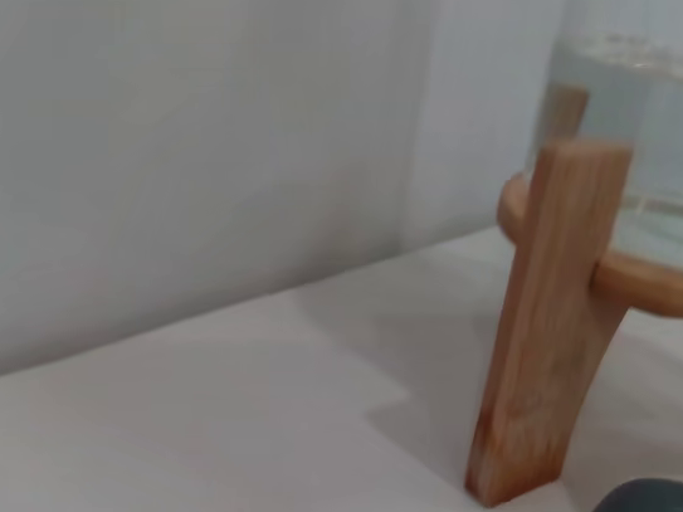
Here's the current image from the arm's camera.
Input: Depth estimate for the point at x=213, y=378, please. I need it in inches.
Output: about 14.0 in
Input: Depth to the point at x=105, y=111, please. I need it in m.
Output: about 0.340 m
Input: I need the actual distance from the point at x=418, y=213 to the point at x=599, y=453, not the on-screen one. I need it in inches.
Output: about 8.8 in
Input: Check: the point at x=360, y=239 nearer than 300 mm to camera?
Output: no
